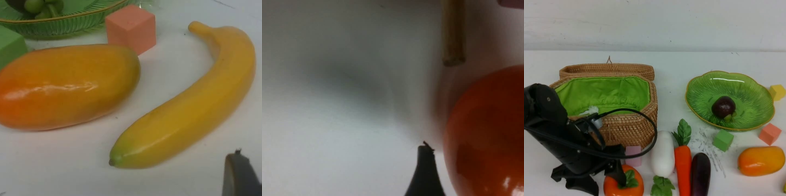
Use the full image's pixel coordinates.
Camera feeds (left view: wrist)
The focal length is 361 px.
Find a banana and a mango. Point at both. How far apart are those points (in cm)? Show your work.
Banana: at (195, 102), depth ~ 26.3 cm
Mango: at (63, 86), depth ~ 26.0 cm
Gap in the image plane ~ 9.6 cm
Depth gap = 26.3 - 26.0 = 0.3 cm
Straight-line distance = sqrt(gap in the image plane**2 + depth gap**2) = sqrt(9.6**2 + 0.3**2) = 9.6 cm
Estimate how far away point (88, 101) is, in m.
0.27
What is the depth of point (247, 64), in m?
0.29
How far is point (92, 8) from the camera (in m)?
0.43
